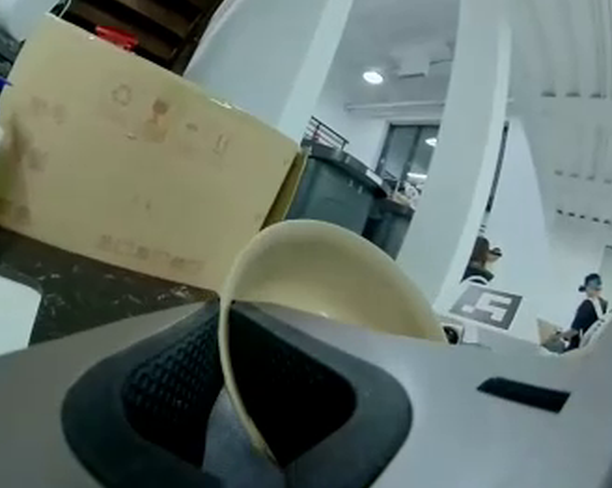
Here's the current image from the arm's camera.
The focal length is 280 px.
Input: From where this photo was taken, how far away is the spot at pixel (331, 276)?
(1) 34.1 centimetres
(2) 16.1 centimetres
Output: (2)
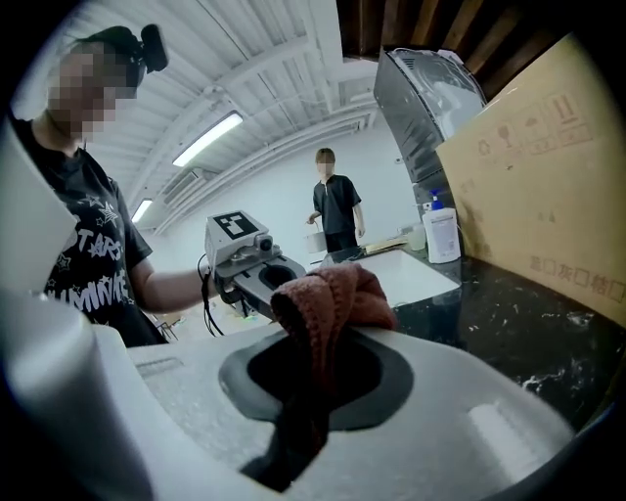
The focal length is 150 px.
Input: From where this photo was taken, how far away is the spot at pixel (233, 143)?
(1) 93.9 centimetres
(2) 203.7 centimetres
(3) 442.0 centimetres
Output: (2)
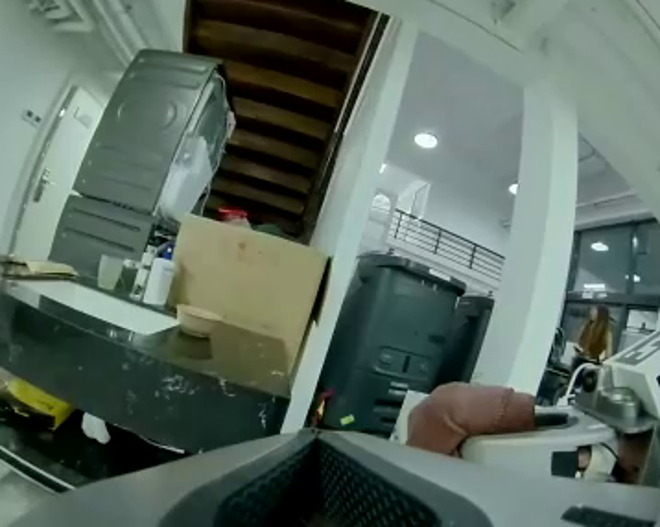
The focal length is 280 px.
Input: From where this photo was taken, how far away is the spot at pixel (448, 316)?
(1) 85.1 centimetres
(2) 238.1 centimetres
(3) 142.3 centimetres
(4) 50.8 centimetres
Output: (3)
